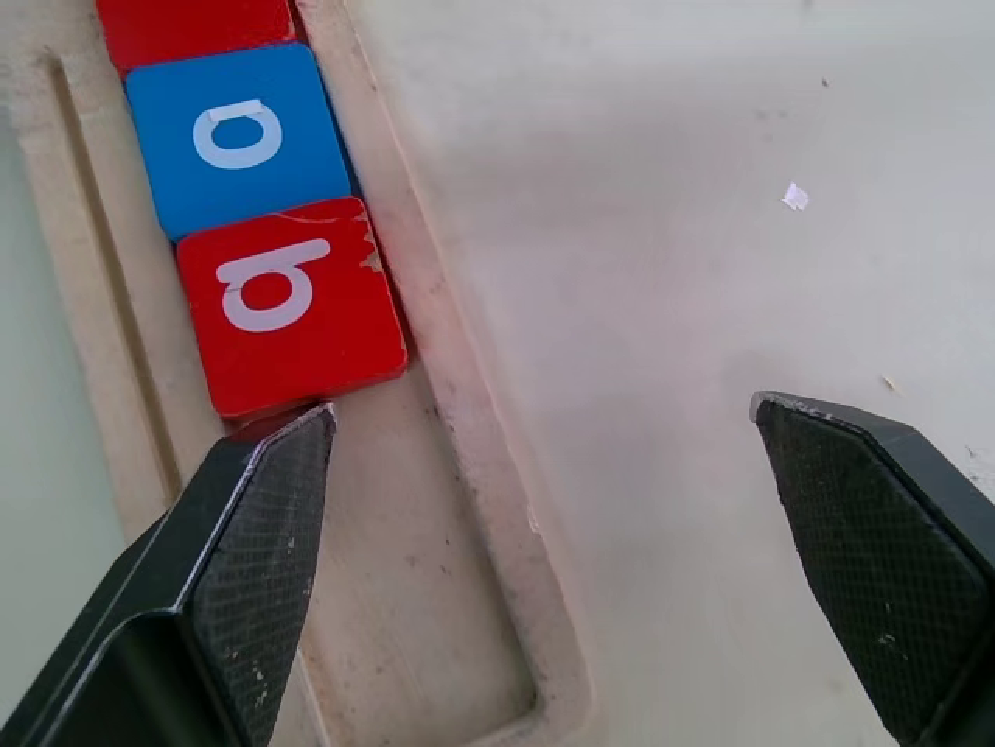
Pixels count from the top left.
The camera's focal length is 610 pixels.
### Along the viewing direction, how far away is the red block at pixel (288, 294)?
98 mm.

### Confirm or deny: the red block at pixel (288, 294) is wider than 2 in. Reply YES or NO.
NO.

